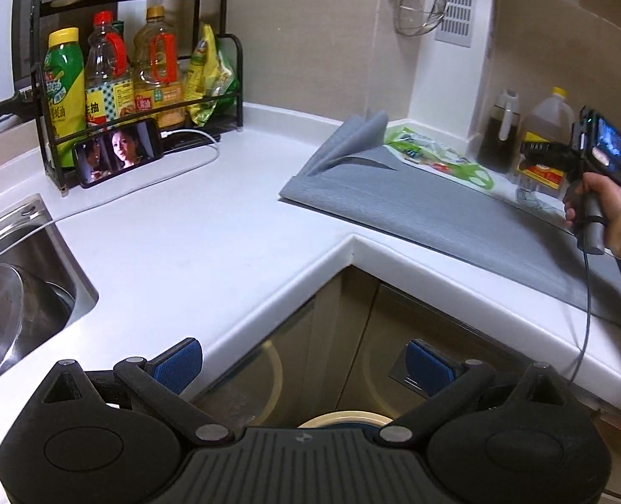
In camera coordinates, the sink at (60, 254) has a depth of 11.8 inches.
The real-world distance between the sink at (60, 254) and the trash bin at (340, 418) is approximately 19.7 inches.
From the camera's viewpoint, the closer of the trash bin at (340, 418) and the grey mat at (441, 212) is the grey mat.
From the viewpoint of this photo, the surface at (500, 220) is 16.0 inches away.
In camera coordinates, the surface at (448, 91) has a depth of 23.1 inches.
